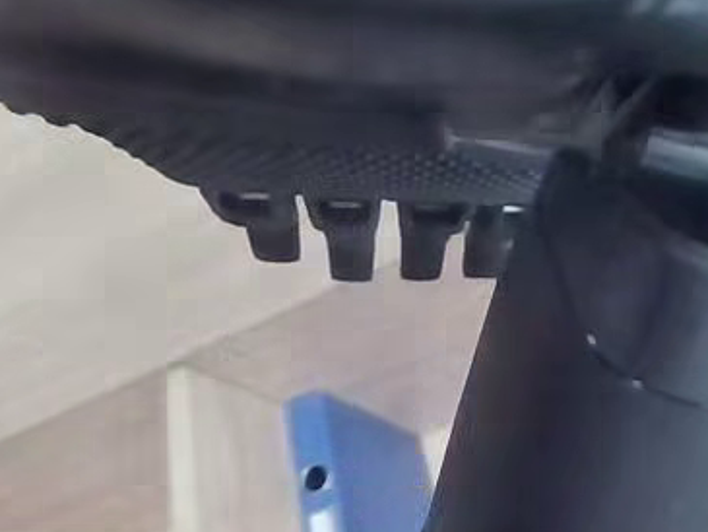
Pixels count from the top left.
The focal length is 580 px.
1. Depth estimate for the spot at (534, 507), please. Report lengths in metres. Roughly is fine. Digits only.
0.06
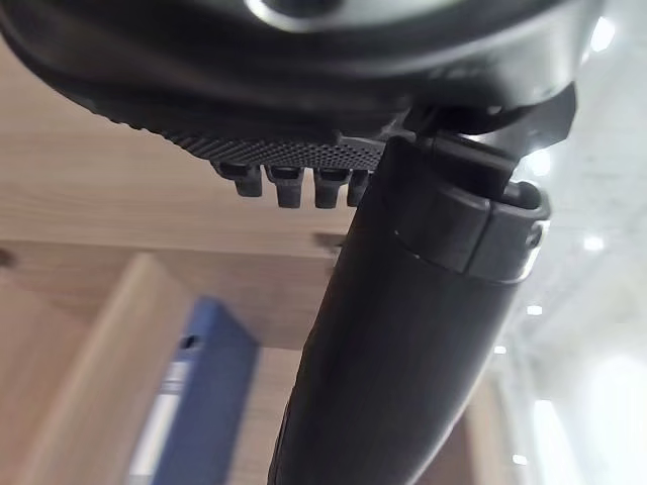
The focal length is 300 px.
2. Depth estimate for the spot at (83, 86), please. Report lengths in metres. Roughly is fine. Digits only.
0.04
